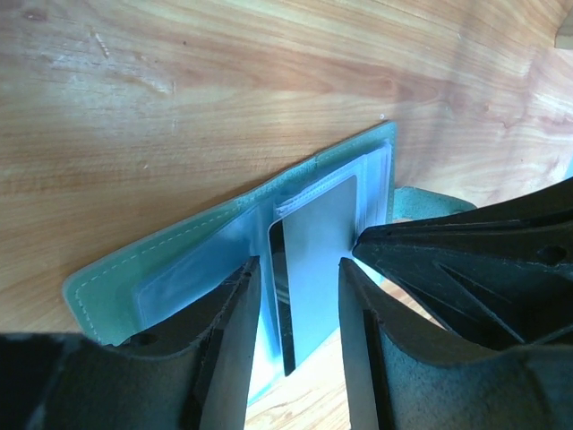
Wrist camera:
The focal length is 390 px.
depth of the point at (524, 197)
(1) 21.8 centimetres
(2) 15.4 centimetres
2
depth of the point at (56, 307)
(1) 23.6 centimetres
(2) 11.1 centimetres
2
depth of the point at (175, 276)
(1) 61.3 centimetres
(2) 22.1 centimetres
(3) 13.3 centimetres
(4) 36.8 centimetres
3
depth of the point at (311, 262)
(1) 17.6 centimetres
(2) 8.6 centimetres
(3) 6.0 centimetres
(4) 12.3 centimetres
1
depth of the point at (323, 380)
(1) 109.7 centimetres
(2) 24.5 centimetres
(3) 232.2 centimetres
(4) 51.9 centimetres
2
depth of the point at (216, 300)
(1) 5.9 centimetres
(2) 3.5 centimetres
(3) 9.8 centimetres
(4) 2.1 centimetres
3
